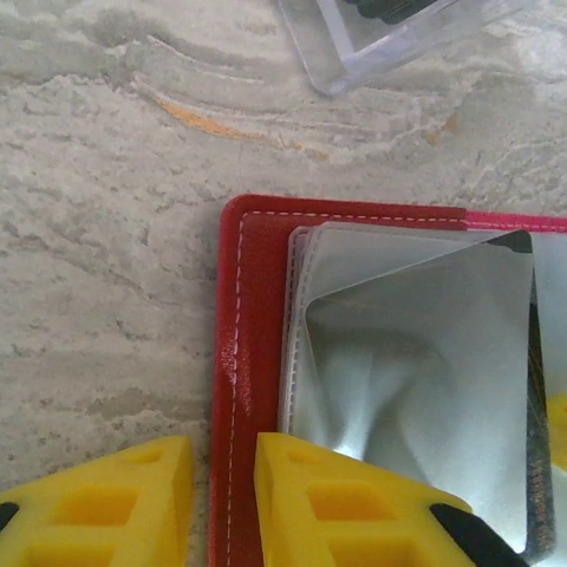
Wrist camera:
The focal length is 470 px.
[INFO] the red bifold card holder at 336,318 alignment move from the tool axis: 21 millimetres right / 28 millimetres up.
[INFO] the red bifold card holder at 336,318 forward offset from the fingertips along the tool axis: 9 millimetres.
